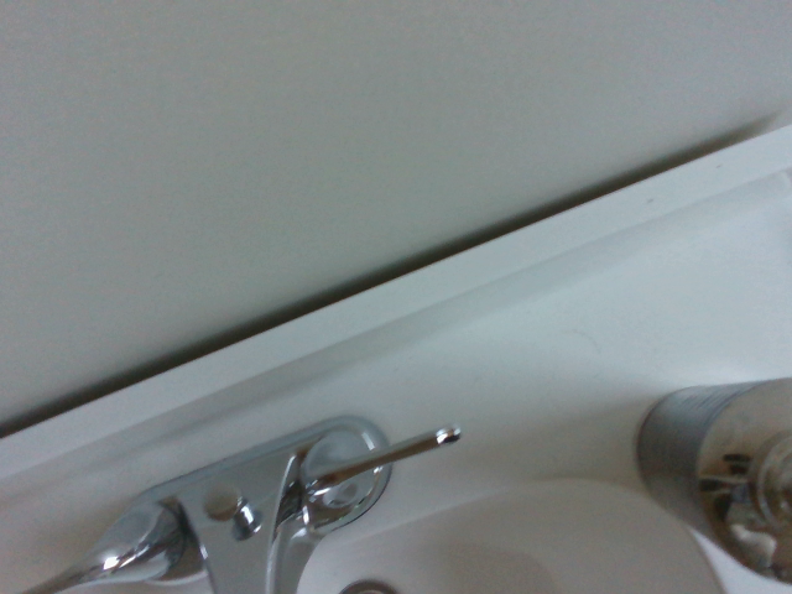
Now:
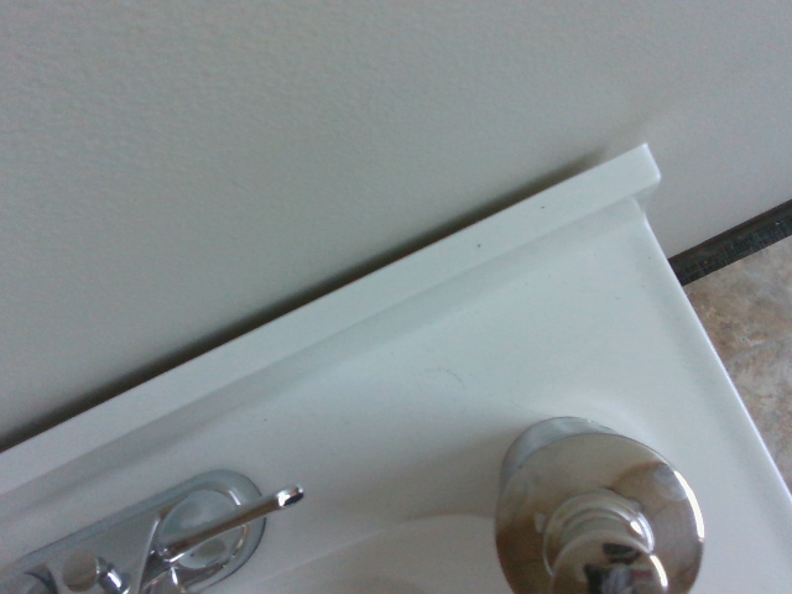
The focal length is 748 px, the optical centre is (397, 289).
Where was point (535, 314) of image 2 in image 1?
[676, 284]
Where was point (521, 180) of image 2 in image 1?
[694, 140]
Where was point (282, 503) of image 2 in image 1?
[440, 441]
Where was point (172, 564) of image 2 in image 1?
[310, 502]
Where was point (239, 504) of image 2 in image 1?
[373, 448]
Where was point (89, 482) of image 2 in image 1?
[220, 419]
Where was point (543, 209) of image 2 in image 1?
[715, 171]
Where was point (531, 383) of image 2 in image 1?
[669, 351]
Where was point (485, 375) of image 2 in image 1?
[622, 341]
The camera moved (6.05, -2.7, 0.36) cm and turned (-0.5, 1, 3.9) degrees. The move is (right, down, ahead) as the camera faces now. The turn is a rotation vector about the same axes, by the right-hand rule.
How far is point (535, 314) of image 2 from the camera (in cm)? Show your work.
In image 1: (676, 284)
Lens distortion: small
With the camera's turn undone = (676, 284) rotated by (0.5, -1, -3.9) degrees = (660, 259)
Parallax in x = 660 − 535 = 125 px
Pixels from centre = 660 − 397 = 263 px
Depth = (focal length × move right − pixels from centre × move ahead) ÷ parallax = (748 × 6.05 − 263 × 0.36) ÷ 125 = (4525.4 − 94.68) ÷ 125 = 4430.72 ÷ 125 = 35.4 cm
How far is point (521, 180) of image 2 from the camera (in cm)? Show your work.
In image 1: (694, 140)
Lens distortion: small
With the camera's turn undone = (694, 140) rotated by (0.5, -1, -3.9) degrees = (669, 115)
Parallax in x = 669 − 521 = 148 px
Pixels from centre = 669 − 397 = 272 px
Depth = (focal length × move right − pixels from centre × move ahead) ÷ parallax = (748 × 6.05 − 272 × 0.36) ÷ 148 = (4525.4 − 97.92) ÷ 148 = 4427.48 ÷ 148 = 29.9 cm
